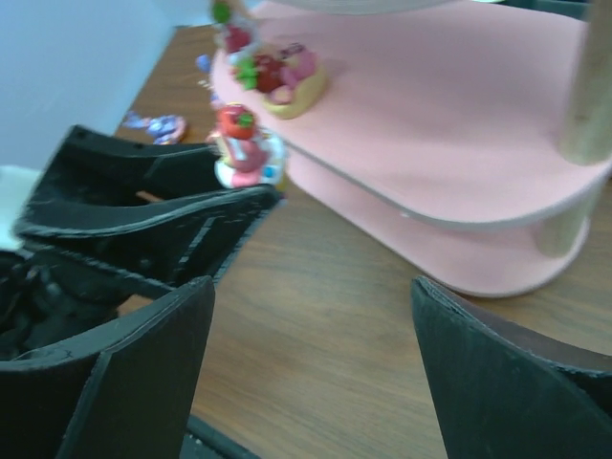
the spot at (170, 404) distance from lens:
10.2 cm.
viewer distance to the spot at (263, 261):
52.3 cm.
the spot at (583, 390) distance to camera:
5.1 cm.
